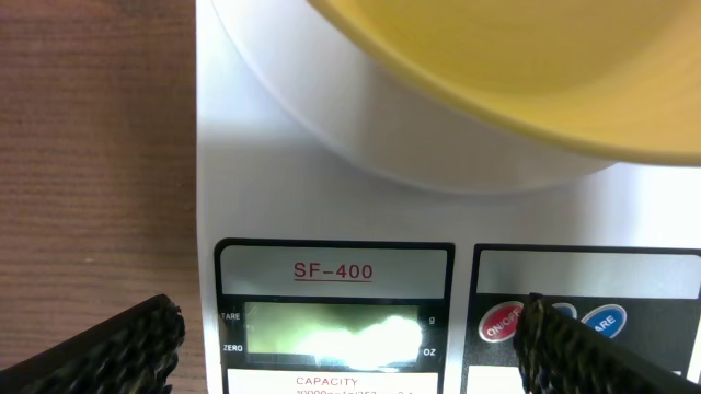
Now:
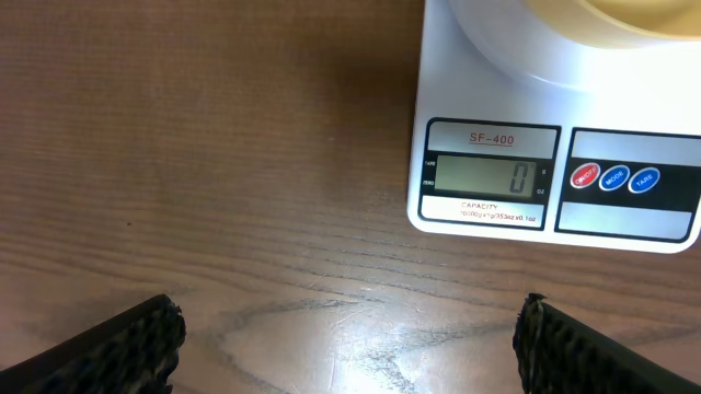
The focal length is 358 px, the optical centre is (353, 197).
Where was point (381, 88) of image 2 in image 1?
[166, 171]
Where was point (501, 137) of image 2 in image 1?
[349, 267]
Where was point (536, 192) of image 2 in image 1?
[422, 353]
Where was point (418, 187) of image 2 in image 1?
[218, 357]
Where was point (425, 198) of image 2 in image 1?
[232, 374]
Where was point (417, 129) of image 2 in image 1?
[201, 260]
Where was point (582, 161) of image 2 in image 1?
[495, 299]
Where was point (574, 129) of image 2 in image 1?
[478, 248]
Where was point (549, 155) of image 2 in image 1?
[438, 293]
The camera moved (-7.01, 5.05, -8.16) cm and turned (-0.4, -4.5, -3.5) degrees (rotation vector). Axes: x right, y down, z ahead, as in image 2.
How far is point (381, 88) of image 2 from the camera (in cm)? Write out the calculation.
Same point in image 1: (166, 171)
Lens distortion: small
Without the rotation = (166, 171) rotated by (0.4, 4.5, 3.5) degrees = (202, 159)
Shift in x = 202 − 381 = -179 px
Pixels from centre = 202 − 353 = -151 px
Depth = (focal length × move right − pixels from centre × move ahead) ÷ shift = (358 × (-7.01) − (-151) × (-8.16)) ÷ (-179) = (-2509.58 − 1232.16) ÷ (-179) = -3741.74 ÷ (-179) = 20.9 cm
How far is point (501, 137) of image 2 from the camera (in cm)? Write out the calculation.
Same point in image 1: (349, 267)
Lens distortion: small
Without the rotation = (349, 267) rotated by (0.4, 4.5, 3.5) degrees = (373, 265)
Shift in x = 373 − 501 = -128 px
Pixels from centre = 373 − 353 = 20 px
Depth = (focal length × move right − pixels from centre × move ahead) ÷ shift = (358 × (-7.01) − 20 × (-8.16)) ÷ (-128) = (-2509.58 − (-163.2)) ÷ (-128) = -2346.38 ÷ (-128) = 18.3 cm
